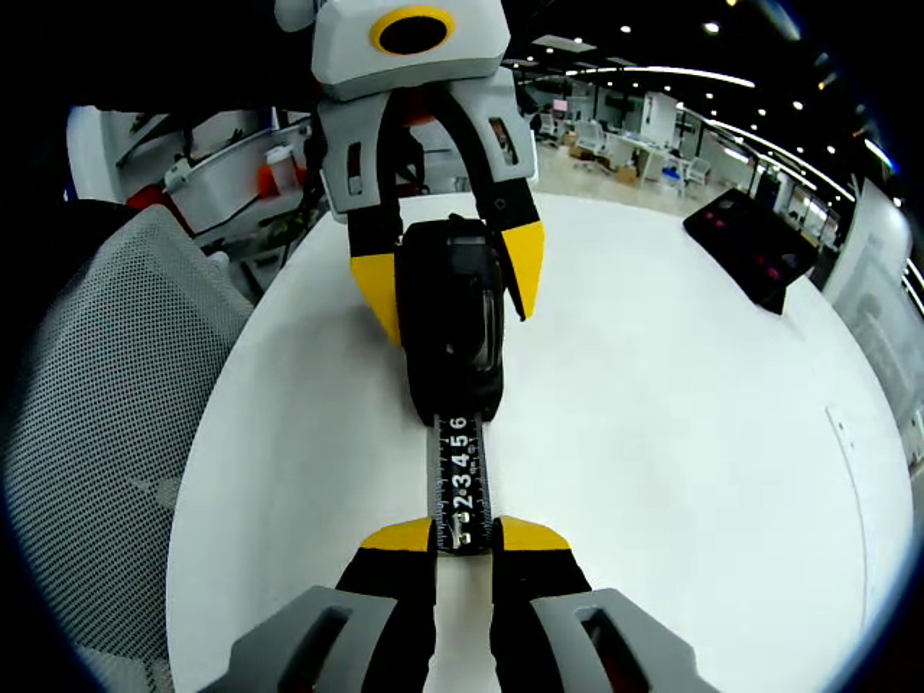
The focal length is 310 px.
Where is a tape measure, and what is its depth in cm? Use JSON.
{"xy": [459, 504], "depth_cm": 11.9}
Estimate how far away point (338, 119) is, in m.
0.10
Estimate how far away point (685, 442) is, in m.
0.14
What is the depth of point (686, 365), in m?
0.18
